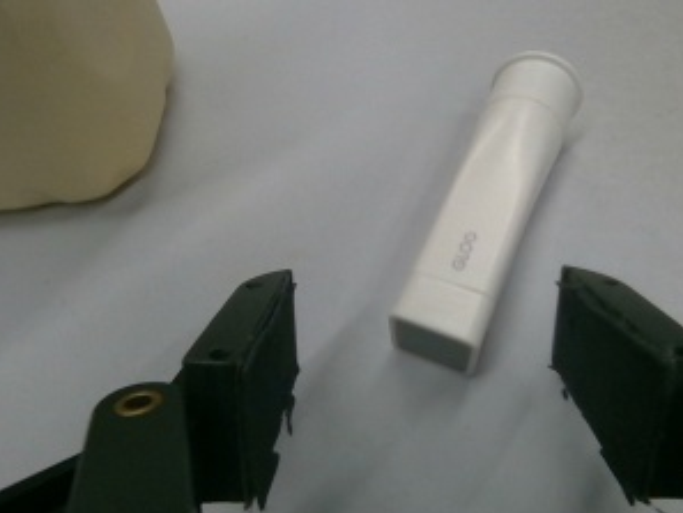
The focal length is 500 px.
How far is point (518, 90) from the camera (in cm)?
13.5
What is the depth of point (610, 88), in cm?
17.0
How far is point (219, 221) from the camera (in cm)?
14.8
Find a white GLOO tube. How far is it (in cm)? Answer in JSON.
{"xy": [444, 309], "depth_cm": 10.6}
